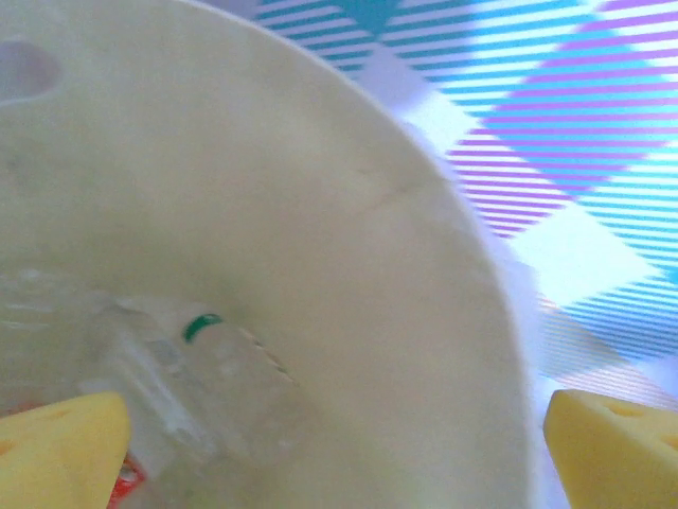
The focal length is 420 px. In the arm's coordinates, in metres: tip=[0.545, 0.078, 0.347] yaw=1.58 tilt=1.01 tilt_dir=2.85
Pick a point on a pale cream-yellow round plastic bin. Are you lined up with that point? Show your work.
Pale cream-yellow round plastic bin: pixel (194, 158)
Going straight down, the gripper lands at: (185, 455)
Error right in the image ≈ -0.036 m (measured parallel to the ground, though from here the point appears right of the landing spot)
Error up in the image ≈ 0.140 m
Image right, in the arm's axes = (cos(yaw), sin(yaw)) = (cos(1.58), sin(1.58)) = (-0.009, 1.000)
Image up, in the arm's axes = (-sin(yaw), cos(yaw)) = (-1.000, -0.009)
Move = error right × image right + error up × image up = -0.036 × (-0.009, 1.000) + 0.140 × (-1.000, -0.009) = (-0.140, -0.037) m
Goal = tip + move = (0.545, 0.078) + (-0.140, -0.037) = (0.405, 0.041) m
Length of the move = √((-0.140)² + (-0.037)²) = 0.145 m
Lined up (within 0.02 m)? 0.145 ≥ 0.02, so no
